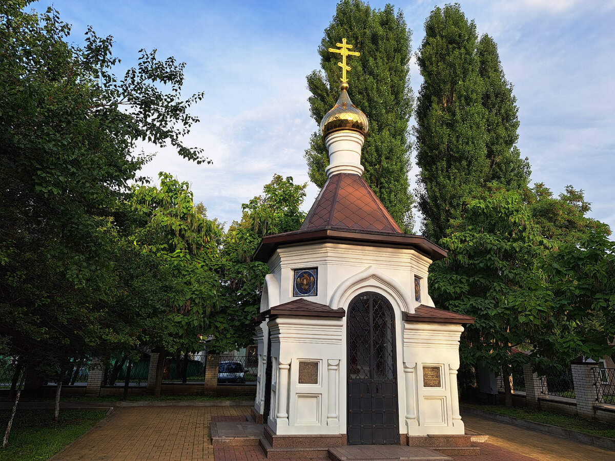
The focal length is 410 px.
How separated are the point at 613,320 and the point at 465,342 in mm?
6281

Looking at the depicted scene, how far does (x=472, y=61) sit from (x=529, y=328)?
14178 millimetres

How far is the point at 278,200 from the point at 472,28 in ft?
44.8

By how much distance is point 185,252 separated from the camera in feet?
48.4

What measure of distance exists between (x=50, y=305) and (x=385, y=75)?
1720cm

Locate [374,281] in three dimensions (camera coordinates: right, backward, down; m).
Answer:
(1.34, -8.16, 1.02)

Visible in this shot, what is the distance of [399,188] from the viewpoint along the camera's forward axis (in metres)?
17.9

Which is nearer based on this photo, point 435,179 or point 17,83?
point 17,83

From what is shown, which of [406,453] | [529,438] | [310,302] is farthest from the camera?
[529,438]

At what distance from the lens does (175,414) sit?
11820 mm

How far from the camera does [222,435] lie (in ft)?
25.8

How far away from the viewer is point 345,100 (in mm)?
11266

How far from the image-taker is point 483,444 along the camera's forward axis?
27.5 feet

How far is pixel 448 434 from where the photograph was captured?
764cm

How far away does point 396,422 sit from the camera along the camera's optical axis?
761 centimetres

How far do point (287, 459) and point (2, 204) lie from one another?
564 centimetres

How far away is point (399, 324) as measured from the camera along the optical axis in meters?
8.07

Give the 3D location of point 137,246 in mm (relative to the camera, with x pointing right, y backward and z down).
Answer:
(-5085, -12234, 468)

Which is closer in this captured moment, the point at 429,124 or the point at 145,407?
the point at 145,407

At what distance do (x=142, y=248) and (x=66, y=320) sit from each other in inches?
191

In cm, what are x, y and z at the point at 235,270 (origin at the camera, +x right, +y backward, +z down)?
(-257, -1456, 143)

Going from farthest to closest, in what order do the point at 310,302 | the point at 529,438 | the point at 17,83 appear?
the point at 529,438 > the point at 310,302 > the point at 17,83

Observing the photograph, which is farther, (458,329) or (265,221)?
(265,221)
